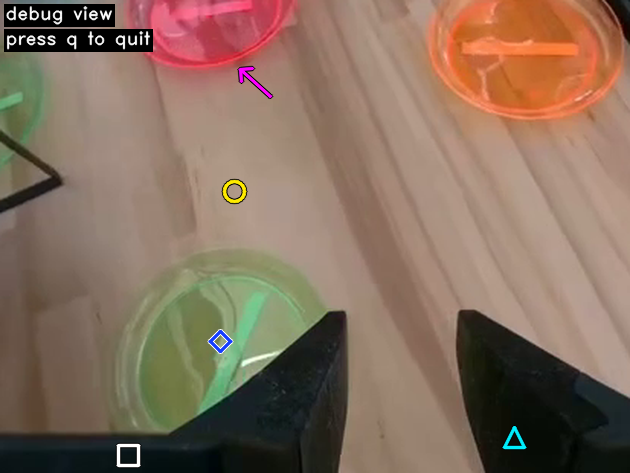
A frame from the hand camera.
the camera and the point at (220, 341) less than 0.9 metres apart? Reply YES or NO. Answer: YES.
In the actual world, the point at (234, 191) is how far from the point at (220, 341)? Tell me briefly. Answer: Around 0.118 metres.
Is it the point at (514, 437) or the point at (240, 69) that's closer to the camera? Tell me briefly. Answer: The nearer one is the point at (514, 437).
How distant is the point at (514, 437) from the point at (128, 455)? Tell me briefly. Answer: It comes to 0.060 metres.
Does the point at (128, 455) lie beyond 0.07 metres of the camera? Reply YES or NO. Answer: NO.
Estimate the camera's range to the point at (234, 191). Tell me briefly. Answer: 0.401 metres from the camera.
